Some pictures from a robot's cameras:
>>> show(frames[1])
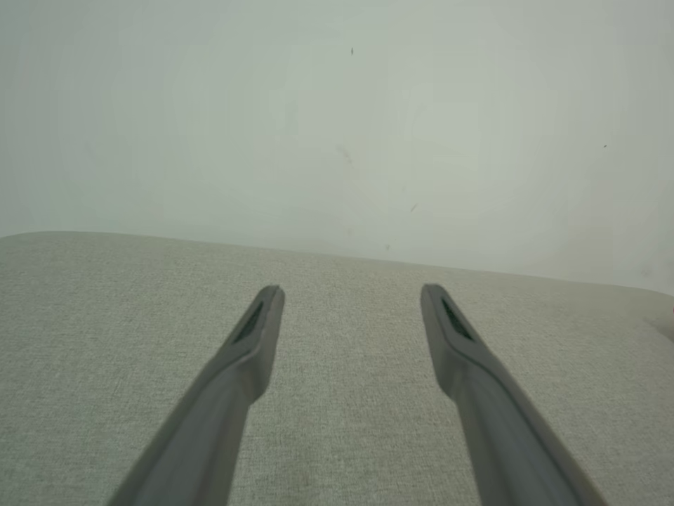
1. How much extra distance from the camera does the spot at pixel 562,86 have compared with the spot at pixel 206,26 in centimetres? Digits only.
11.2
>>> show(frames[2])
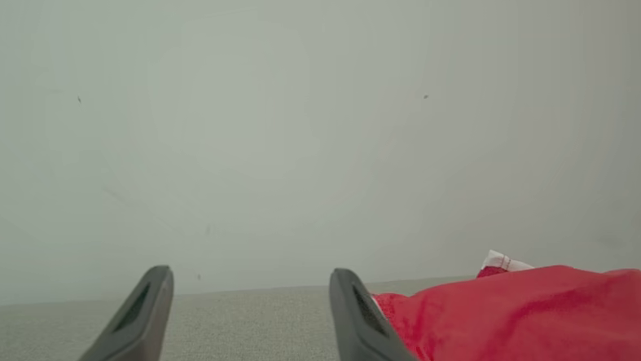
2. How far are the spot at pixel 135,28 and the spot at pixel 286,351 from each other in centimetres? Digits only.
56.0
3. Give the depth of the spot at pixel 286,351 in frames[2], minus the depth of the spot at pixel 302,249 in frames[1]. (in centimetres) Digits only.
-37.3
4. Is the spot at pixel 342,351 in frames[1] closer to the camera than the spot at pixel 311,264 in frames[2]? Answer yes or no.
Yes.
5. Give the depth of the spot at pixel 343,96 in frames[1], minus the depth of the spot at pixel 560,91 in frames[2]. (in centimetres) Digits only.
-13.5
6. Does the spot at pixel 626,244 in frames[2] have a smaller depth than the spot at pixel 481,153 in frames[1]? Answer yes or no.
No.
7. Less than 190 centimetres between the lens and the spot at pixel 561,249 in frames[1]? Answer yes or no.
Yes.
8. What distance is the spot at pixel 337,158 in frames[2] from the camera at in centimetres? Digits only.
71.4
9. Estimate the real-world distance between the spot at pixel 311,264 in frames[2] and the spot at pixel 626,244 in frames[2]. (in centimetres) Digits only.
57.6
